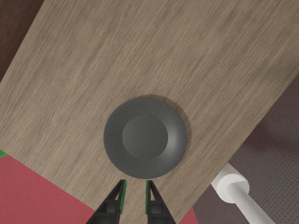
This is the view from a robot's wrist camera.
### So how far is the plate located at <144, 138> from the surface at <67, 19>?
That's roughly 15.3 inches.

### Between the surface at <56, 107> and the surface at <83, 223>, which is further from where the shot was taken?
The surface at <83, 223> is further.

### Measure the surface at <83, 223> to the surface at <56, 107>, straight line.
roughly 63.7 inches

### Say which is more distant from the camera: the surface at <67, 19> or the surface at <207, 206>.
The surface at <207, 206> is the farther one.

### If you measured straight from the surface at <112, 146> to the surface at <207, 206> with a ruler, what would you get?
Estimated: 26.0 inches.

